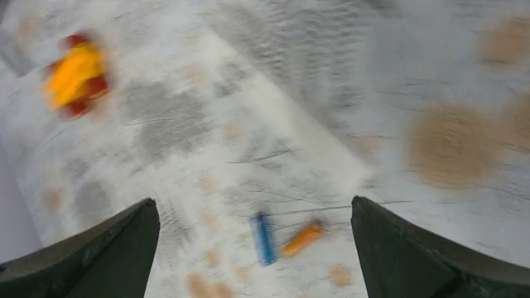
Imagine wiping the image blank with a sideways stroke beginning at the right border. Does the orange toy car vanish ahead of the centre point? no
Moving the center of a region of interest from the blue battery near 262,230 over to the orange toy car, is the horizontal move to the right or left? left
